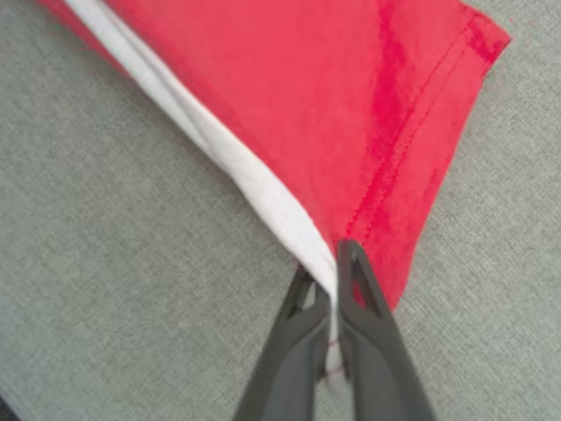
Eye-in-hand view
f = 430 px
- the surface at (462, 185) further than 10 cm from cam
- yes
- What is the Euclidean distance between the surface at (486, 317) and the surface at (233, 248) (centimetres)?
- About 10.5 cm apart.
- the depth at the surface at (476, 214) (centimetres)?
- The camera is 17.1 cm from the surface at (476, 214).
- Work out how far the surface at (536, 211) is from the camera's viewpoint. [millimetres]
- Around 172 mm.
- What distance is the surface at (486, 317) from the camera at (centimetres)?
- Roughly 16.5 cm.
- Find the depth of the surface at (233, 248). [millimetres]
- Close to 168 mm.
